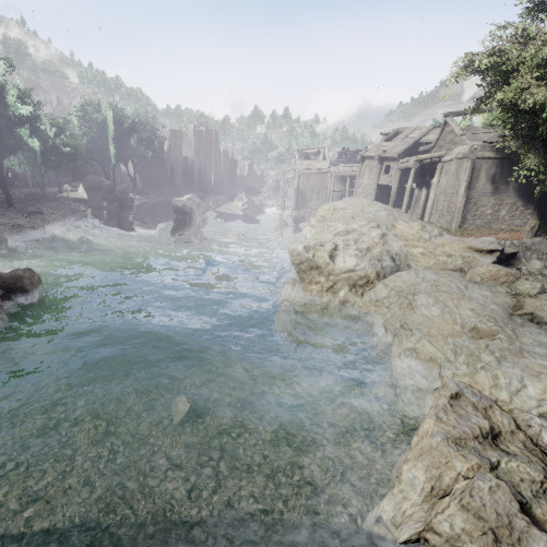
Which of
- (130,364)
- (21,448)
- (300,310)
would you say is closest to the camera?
(21,448)

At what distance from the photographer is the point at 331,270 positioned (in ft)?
45.2

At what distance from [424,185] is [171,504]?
106 ft

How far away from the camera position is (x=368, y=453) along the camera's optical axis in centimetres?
716

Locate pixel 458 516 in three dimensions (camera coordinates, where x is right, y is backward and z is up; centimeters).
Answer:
(223, -431, -297)

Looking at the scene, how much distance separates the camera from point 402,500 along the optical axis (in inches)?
202

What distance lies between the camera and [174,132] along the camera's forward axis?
62.3 meters

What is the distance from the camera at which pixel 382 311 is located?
12.3 metres

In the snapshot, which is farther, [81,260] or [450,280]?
[81,260]

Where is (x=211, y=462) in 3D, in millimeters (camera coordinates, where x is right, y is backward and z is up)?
(-1243, -6664, -3734)

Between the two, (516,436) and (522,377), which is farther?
(522,377)

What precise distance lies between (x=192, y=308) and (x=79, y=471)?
30.8ft

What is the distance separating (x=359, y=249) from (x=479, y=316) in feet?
19.7

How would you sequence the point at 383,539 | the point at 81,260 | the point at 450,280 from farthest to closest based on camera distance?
the point at 81,260 → the point at 450,280 → the point at 383,539

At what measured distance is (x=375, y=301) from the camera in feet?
42.0

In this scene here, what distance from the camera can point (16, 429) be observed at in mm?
7262

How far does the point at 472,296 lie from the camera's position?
10986 mm

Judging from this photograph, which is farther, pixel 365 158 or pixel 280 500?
pixel 365 158

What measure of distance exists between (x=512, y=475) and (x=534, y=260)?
11861 millimetres

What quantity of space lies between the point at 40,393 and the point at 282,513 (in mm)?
6842

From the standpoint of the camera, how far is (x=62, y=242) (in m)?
22.5

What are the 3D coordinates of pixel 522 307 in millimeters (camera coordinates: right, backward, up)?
(7041, -10523, -991)

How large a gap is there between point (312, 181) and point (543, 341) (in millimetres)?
50034
